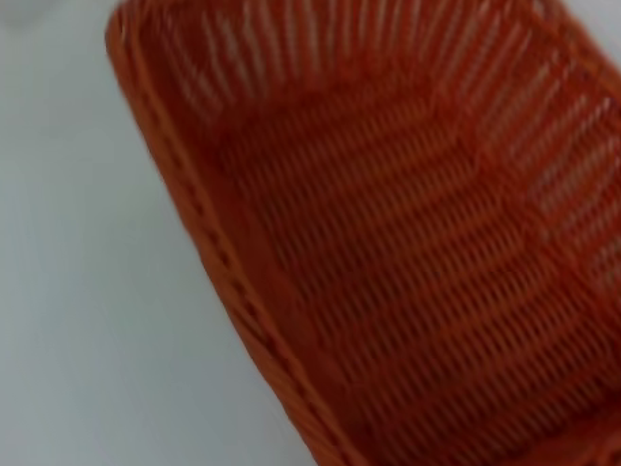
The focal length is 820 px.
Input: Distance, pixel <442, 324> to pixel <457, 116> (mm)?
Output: 127 millimeters
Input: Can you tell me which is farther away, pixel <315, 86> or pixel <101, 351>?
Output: Pixel <315, 86> sits farther back.
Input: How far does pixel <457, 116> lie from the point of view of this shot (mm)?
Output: I'd estimate 471 millimeters.
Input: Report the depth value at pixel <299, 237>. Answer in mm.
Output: The camera is 431 millimeters from pixel <299, 237>.
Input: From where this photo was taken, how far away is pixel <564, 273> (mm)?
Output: It's 429 millimeters away.
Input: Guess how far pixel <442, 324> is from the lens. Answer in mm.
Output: 411 millimeters from the camera.
